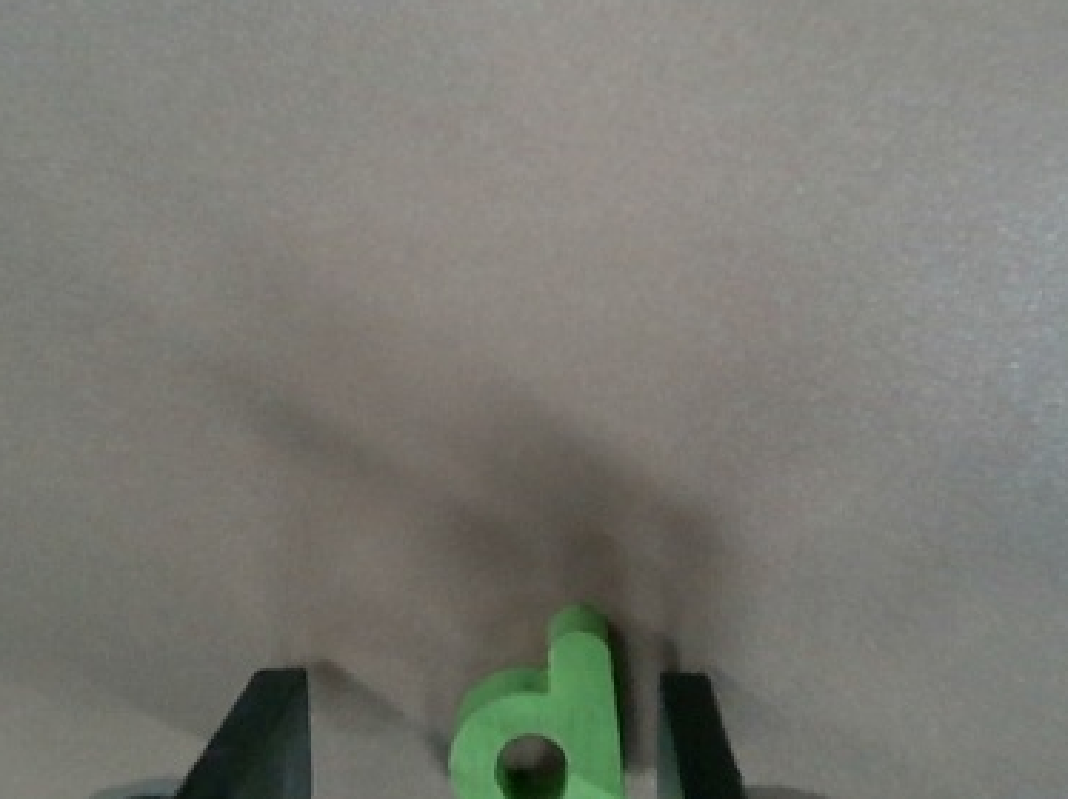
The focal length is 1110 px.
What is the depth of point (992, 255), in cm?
14.0
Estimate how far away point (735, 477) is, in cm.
14.7
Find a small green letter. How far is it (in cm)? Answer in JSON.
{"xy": [555, 794], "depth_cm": 15.2}
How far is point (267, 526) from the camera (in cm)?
15.0
